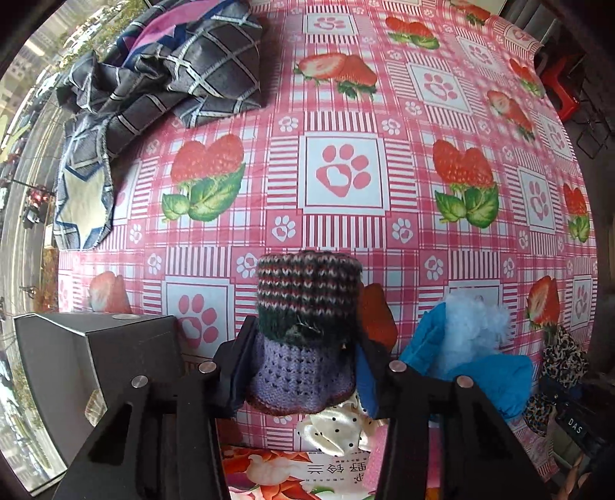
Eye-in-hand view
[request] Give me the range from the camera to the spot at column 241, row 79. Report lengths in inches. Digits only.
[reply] 6.3
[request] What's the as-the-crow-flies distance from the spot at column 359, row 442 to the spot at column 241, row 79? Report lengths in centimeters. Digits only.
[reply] 29.4
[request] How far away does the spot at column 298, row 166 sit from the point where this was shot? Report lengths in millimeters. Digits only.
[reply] 179
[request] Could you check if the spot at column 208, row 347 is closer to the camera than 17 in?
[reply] yes
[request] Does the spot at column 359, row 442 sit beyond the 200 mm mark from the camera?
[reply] no
